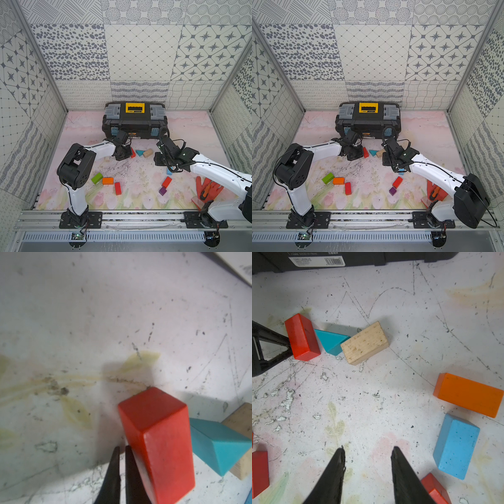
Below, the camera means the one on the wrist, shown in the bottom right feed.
Looking at this frame, how far are the fingertips from the orange block at (x=468, y=395)?
[A] 2.7 inches
[B] 1.4 inches
[C] 9.9 inches
[D] 5.2 inches

[D] 5.2 inches

Is the pointing axis of your fingers within 0.8 inches of the plain-wood block at (x=365, y=342)?
[A] Yes
[B] No

[B] No

How far in front of the tool tip does the teal triangle at (x=331, y=341) sit along the gripper's axis, ignoring sideways offset?
[A] 2.8 inches
[B] 1.5 inches
[C] 5.3 inches

[C] 5.3 inches

how far do I still have to push forward to be even with the red block at (x=302, y=337)
[A] 11.7 inches
[B] 5.8 inches

[B] 5.8 inches

Compute the distance from the fingertips to the light blue block at (x=456, y=446).
[A] 16.3 inches
[B] 8.8 inches
[C] 4.8 inches

[C] 4.8 inches

How far is the plain-wood block at (x=365, y=342) in front of your fingers, counting only the gripper's forward direction?
[A] 7.7 inches
[B] 12.2 inches
[C] 3.1 inches
[D] 4.9 inches

[D] 4.9 inches

Please state the horizontal and vertical adjustment that aligns the gripper's axis with the red block at (x=302, y=337).
[A] left by 3.8 inches, down by 1.7 inches
[B] left by 3.8 inches, up by 1.7 inches
[C] right by 3.8 inches, down by 1.7 inches
[D] right by 3.8 inches, up by 1.7 inches

[B] left by 3.8 inches, up by 1.7 inches

alignment move for the teal triangle at (x=331, y=341)?
[A] right by 2.0 inches, down by 1.6 inches
[B] left by 2.0 inches, down by 1.6 inches
[C] left by 2.0 inches, up by 1.6 inches
[D] right by 2.0 inches, up by 1.6 inches

[C] left by 2.0 inches, up by 1.6 inches

